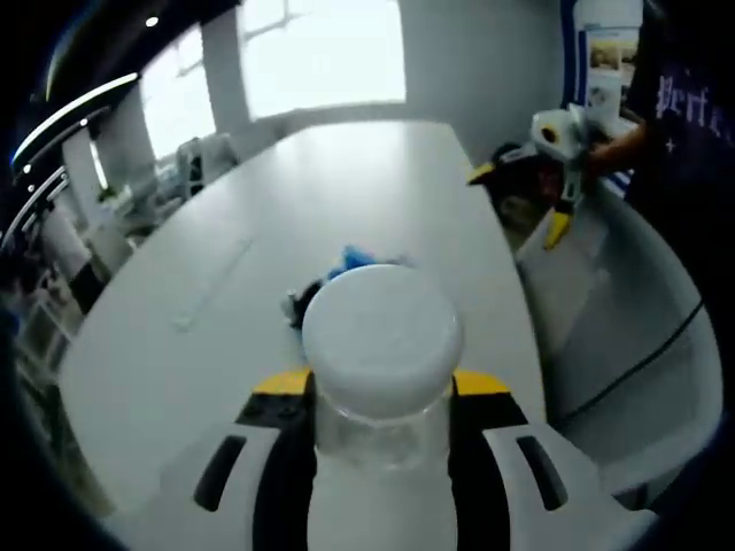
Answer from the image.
<question>Looking at this photo, what's the depth of the surface at 301,179?</question>
<answer>0.8 m</answer>
<question>Looking at this photo, what's the depth of the surface at 237,118?</question>
<answer>2.1 m</answer>
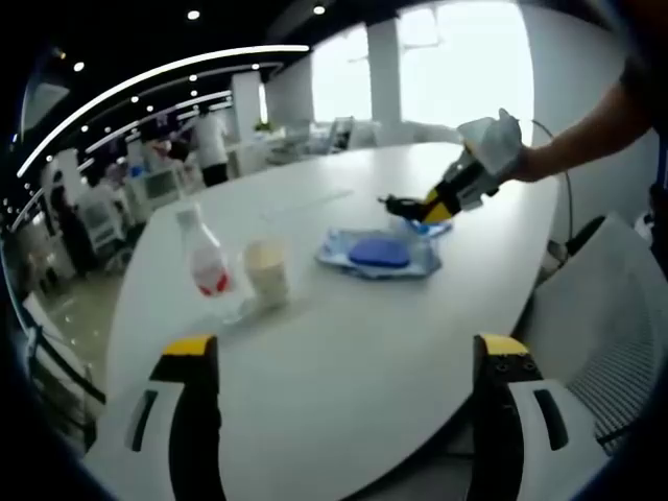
<question>Looking at this photo, what's the depth of the surface at 398,374?</question>
<answer>0.2 m</answer>
<question>Looking at this photo, what's the depth of the surface at 300,126?</question>
<answer>3.0 m</answer>
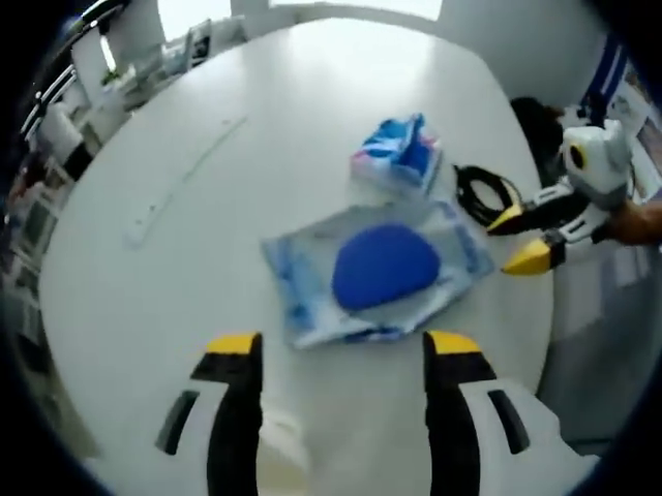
<question>Looking at this photo, what's the depth of the surface at 366,89?</question>
<answer>0.4 m</answer>
<question>Looking at this photo, what's the depth of the surface at 451,250?</question>
<answer>0.2 m</answer>
